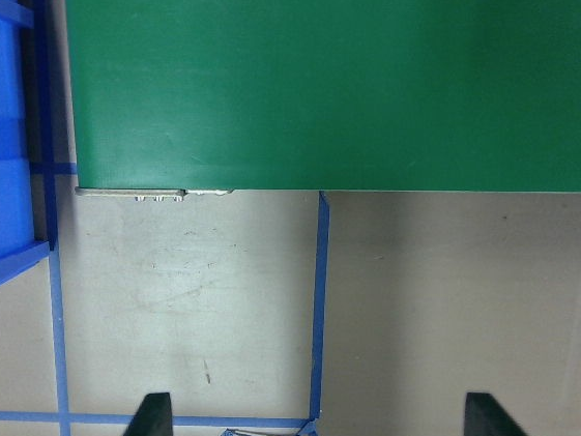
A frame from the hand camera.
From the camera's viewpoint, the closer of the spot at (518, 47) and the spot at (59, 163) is the spot at (518, 47).
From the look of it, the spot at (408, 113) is 342 millimetres from the camera.
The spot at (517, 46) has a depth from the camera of 337 millimetres.
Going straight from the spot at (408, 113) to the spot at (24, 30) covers 316 millimetres.
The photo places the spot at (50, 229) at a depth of 423 millimetres.
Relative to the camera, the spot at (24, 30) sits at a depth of 394 millimetres.
